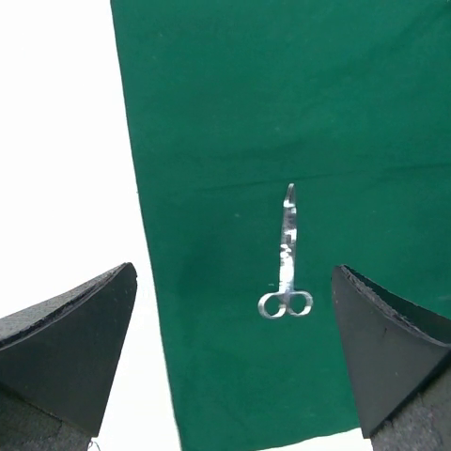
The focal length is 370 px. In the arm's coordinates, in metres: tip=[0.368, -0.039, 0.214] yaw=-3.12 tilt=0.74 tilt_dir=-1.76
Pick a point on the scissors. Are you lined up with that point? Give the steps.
Scissors: pixel (285, 291)
Where the gripper would land if lowered vertically: (204, 212)
Gap right in the image ≈ 0.080 m
Gap up in the image ≈ -0.082 m
Image right, in the arm's axes = (cos(yaw), sin(yaw)) = (cos(-3.12), sin(-3.12)) = (-1.000, -0.022)
Image up, in the arm's axes = (-sin(yaw), cos(yaw)) = (0.022, -1.000)
Move = gap right × image right + gap up × image up = 0.080 × (-1.000, -0.022) + (-0.082) × (0.022, -1.000) = (-0.082, 0.080) m
New position = tip + move = (0.368, -0.039) + (-0.082, 0.080) = (0.286, 0.041) m
Length of the move = √((-0.082)² + 0.080²) = 0.115 m
Lined up (within 0.02 m)? 0.115 ≥ 0.02, so no
